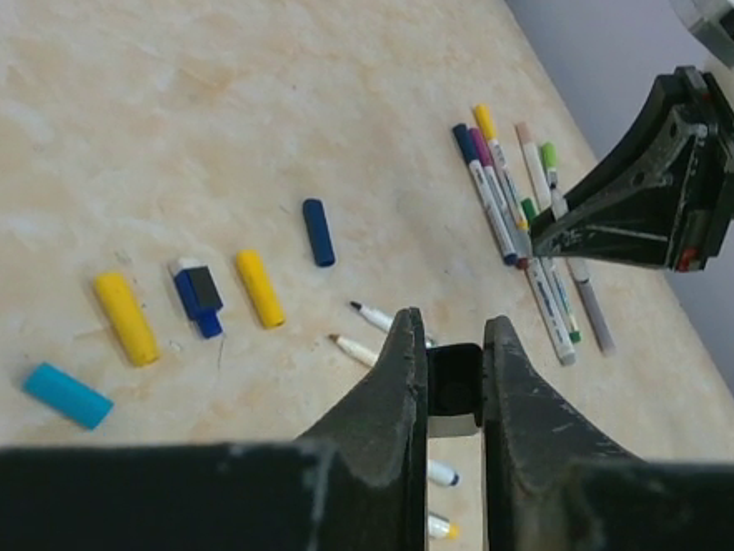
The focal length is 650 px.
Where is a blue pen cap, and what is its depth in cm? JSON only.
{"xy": [52, 387], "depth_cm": 23.9}
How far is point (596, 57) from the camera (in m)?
0.867
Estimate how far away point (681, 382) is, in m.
0.663
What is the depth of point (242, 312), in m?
0.326
